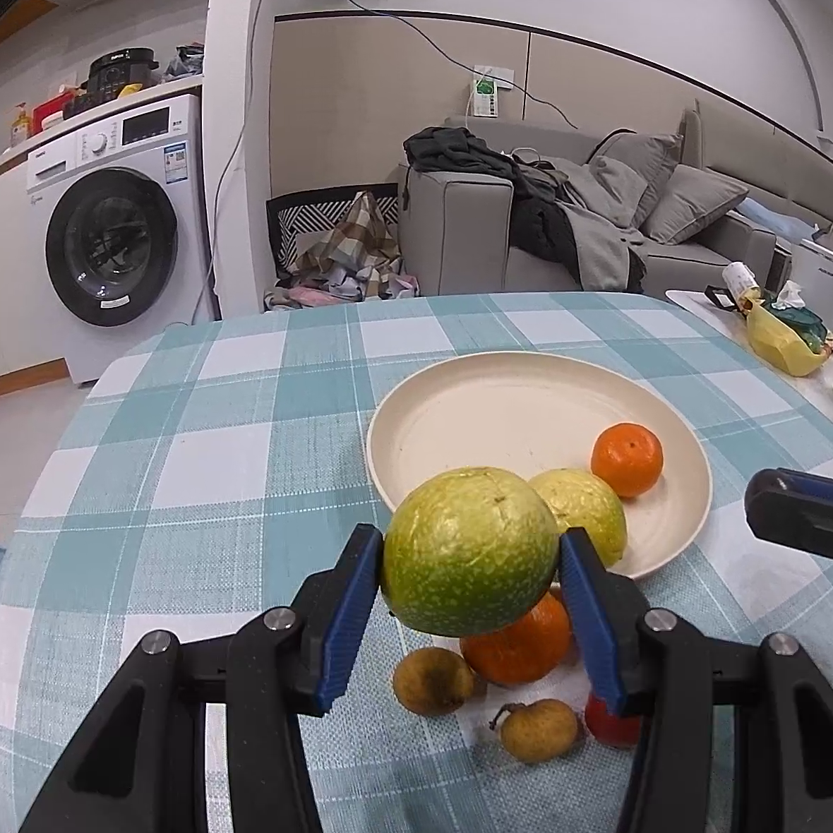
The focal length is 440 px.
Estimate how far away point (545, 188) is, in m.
1.124
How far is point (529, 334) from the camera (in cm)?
40.9
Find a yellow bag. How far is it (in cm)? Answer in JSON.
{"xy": [773, 341], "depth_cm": 59.1}
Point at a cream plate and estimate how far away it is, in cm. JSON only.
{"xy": [526, 414], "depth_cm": 29.2}
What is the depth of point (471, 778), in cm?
11.8
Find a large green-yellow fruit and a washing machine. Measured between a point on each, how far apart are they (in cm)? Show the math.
Large green-yellow fruit: pixel (471, 545), depth ≈ 10.1 cm
Washing machine: pixel (138, 267), depth ≈ 95.6 cm
Offset across the image ≈ 110.2 cm
Depth offset = 95.6 - 10.1 = 85.5 cm
Straight-line distance = √(offset across the image² + depth offset²) = √(110.2² + 85.5²) = 139.5 cm
